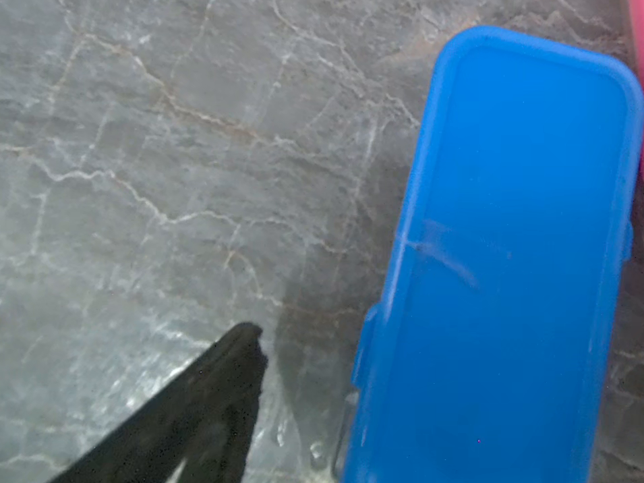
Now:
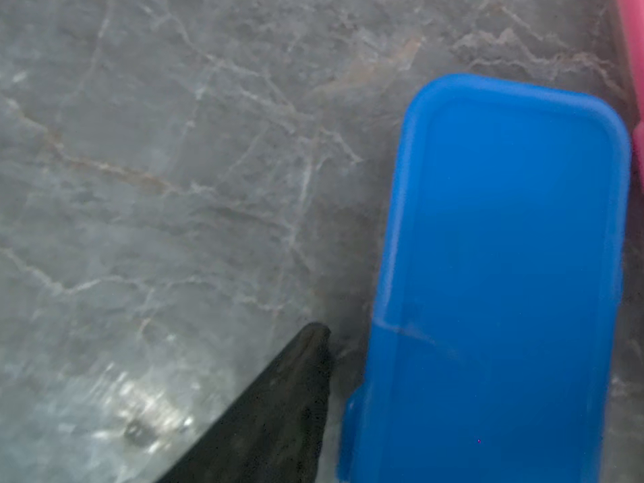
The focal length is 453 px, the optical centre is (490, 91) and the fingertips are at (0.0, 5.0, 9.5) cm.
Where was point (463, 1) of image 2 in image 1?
out of view
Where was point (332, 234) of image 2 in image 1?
[391, 189]
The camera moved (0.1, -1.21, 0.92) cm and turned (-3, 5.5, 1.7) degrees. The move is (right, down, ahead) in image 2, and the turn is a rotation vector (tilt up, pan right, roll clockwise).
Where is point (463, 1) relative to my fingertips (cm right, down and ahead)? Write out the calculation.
Same point in image 1: out of view, so can't triangulate
Estimated depth ≈ 11.0 cm
Right of the camera ≈ -0.6 cm
Down from the camera ≈ -2.0 cm
Offset = (right, down, depth) - fingertips = (-0.6, -2.0, 11.0) - (0.0, 5.0, 9.5) = (-0.6, -7.0, 1.5) cm
Would closing now pinch that exact spot? no
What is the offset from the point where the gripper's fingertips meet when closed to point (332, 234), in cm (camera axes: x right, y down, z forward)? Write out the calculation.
Same point in image 1: (391, 189)
Lens distortion: small
Without the rotation = (391, 189) rotated by (3, -5.5, -1.7) degrees = (348, 170)
Shift in y = 170 - 234 = -64 px
Pixels from centre = 170 - 91 = 79 px
Depth = (focal length * move down - pixels from centre * move ahead) / shift = (453 * (-1.21) - 79 * 0.92) / (-64) = (-548.13 - 72.68) / (-64) = -620.81 / (-64) = 9.7 cm
Right of the camera ≈ -3.4 cm
Down from the camera ≈ 2.9 cm
Offset = (right, down, depth) - fingertips = (-3.4, 2.9, 9.7) - (0.0, 5.0, 9.5) = (-3.4, -2.1, 0.2) cm
Would closing now pinch that exact spot? no
